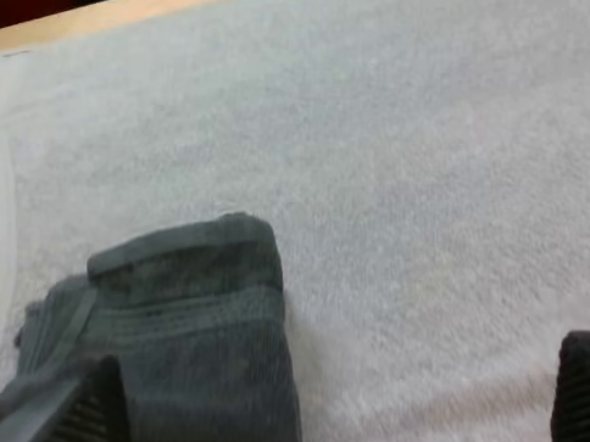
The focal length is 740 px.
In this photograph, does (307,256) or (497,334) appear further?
(307,256)

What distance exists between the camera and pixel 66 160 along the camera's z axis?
1.883ft

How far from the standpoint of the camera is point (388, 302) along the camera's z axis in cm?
43.0

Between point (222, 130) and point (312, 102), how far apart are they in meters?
0.072

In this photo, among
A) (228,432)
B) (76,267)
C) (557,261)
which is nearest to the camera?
(228,432)

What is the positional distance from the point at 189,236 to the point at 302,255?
0.254 feet

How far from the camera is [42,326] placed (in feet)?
1.418

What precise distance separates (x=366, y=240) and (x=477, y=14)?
252 mm

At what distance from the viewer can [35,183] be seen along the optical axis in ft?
1.841

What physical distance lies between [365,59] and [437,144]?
120 millimetres

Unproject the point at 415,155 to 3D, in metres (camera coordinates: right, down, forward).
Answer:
(0.083, -0.045, 0.509)

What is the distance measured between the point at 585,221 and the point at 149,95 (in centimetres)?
35.4

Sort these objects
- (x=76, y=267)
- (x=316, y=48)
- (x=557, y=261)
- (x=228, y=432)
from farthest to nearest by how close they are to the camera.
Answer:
(x=316, y=48) → (x=76, y=267) → (x=557, y=261) → (x=228, y=432)

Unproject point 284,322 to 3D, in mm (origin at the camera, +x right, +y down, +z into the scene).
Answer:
(-6, 59, 434)

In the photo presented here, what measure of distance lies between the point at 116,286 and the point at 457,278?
0.198m

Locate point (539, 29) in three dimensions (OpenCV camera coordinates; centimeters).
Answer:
(18.9, -14.8, 57.4)

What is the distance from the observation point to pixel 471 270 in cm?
43.4

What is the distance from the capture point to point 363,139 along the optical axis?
20.84 inches

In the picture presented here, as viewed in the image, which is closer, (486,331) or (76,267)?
(486,331)

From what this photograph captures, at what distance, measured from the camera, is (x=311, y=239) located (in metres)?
0.474

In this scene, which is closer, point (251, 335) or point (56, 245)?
point (251, 335)

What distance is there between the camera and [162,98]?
23.89 inches

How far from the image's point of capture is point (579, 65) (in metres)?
0.538
